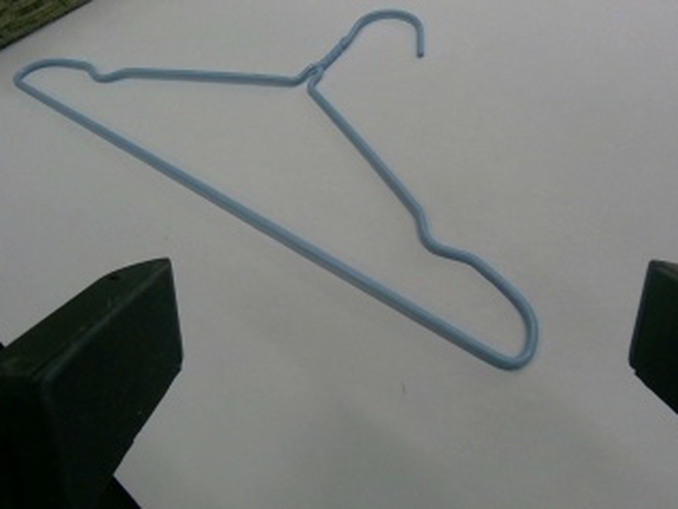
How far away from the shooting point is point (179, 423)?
199 mm

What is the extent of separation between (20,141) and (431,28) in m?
0.289

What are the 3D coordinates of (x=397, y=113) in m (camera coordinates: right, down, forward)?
(0.036, -0.087, 0.283)

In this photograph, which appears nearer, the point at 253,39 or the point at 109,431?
the point at 109,431

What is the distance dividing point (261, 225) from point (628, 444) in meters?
0.192

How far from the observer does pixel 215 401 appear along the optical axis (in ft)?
0.665

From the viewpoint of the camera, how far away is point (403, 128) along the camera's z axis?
0.902 feet

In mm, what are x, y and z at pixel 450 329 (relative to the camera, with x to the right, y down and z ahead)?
(50, 34, 206)

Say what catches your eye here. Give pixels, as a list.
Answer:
- hanger [261, 219]

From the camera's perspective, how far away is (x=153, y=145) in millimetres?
294

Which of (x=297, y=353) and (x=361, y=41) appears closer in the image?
(x=297, y=353)

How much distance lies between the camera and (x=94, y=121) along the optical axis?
31.2 cm

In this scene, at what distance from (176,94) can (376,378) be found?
0.238 meters

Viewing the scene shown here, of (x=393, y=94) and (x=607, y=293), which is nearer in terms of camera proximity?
(x=607, y=293)

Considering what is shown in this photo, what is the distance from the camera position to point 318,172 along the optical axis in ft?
0.870

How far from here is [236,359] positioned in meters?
0.212

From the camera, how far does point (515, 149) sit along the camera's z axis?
25.6cm

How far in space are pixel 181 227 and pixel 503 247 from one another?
0.560ft
